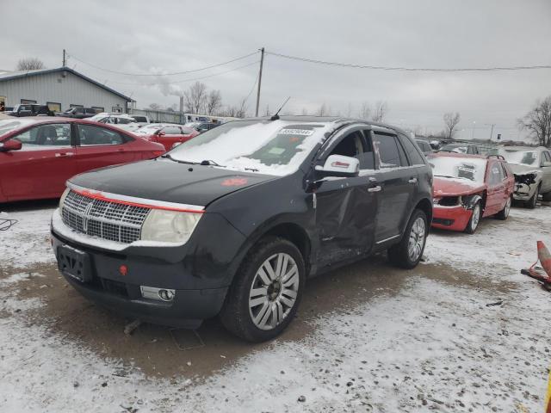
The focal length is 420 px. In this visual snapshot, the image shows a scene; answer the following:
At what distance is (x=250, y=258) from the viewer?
2797 millimetres

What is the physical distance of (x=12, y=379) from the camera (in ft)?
7.95

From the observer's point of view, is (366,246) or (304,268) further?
(366,246)

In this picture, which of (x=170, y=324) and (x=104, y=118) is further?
(x=104, y=118)

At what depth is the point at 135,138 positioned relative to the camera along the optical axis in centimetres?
761

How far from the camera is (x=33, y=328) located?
3.01m

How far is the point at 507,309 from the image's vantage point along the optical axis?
4.07 m

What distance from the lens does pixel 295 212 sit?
3.07 metres

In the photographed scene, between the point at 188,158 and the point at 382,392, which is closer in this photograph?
the point at 382,392

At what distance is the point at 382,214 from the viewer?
4219mm

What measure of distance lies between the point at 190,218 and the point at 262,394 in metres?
1.13

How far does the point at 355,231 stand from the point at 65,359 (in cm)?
250

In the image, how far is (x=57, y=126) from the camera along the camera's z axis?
259 inches

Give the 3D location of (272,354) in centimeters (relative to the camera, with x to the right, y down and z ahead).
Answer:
(-2, 103, 291)

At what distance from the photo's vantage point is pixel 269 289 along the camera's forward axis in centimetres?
300

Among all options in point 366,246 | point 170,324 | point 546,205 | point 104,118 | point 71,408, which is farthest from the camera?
point 104,118

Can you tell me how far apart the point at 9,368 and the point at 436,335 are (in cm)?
305

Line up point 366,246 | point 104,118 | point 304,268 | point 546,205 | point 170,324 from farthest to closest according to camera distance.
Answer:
point 104,118
point 546,205
point 366,246
point 304,268
point 170,324

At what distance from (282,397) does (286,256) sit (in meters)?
0.97

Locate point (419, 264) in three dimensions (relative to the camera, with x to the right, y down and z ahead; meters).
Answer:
(1.90, 0.77, 5.48)

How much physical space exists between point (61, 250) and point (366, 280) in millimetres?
3100

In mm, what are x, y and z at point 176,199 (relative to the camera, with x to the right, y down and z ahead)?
(-625, -46, 2609)

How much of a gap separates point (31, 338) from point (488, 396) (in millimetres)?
3047
